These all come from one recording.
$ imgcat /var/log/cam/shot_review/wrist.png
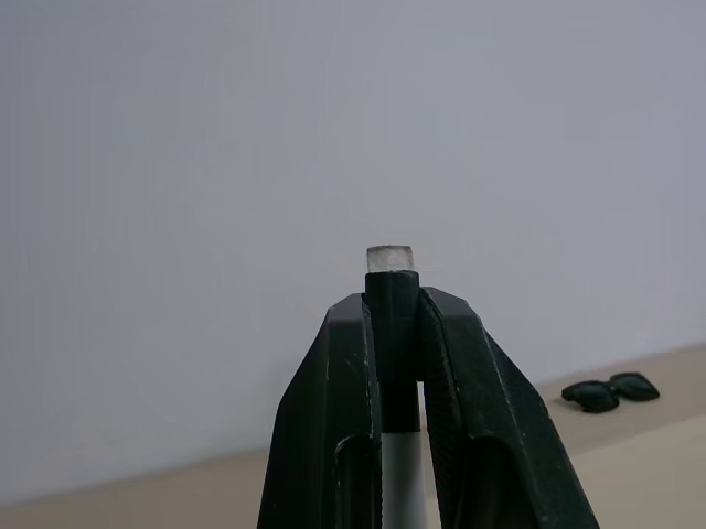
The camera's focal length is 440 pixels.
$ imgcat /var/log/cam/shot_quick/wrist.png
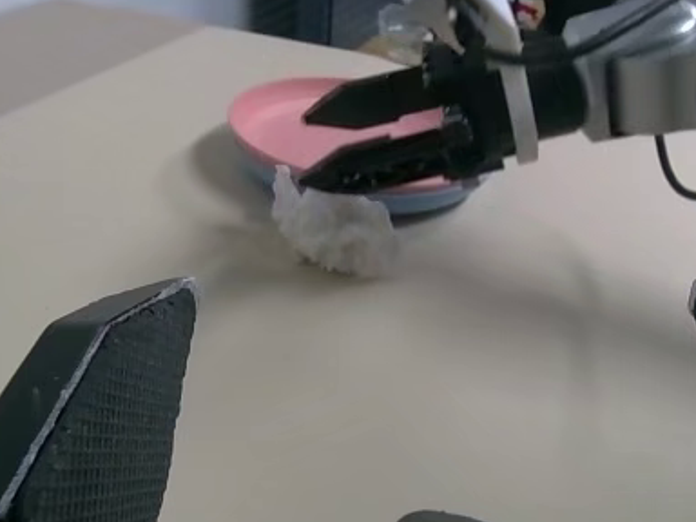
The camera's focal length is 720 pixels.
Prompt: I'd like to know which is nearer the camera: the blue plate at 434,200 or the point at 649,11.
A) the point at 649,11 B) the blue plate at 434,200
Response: A)

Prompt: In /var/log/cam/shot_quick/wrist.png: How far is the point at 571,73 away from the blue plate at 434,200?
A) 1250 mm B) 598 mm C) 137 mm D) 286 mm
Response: C)

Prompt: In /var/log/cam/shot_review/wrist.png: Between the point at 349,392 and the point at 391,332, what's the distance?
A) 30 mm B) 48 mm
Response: A)

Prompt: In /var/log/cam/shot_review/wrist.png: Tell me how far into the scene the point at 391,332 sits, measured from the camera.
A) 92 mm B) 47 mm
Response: A)

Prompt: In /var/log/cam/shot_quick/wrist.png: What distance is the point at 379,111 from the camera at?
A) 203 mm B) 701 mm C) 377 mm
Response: C)

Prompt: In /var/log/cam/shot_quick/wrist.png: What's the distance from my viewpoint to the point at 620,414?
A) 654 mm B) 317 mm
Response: B)

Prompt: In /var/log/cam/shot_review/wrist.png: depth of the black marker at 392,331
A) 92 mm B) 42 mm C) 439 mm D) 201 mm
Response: A)

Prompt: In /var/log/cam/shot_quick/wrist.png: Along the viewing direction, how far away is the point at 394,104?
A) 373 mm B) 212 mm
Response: A)

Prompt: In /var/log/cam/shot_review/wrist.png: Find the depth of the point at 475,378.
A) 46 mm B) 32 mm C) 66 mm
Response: C)

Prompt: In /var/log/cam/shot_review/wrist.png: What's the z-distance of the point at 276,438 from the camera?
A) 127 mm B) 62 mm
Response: B)

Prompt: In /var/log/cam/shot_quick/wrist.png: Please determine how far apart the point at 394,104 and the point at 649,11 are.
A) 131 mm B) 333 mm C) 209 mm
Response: A)

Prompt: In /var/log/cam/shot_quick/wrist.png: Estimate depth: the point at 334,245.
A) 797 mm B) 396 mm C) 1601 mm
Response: B)

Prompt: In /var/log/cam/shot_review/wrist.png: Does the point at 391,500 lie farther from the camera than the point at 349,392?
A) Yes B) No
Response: A)

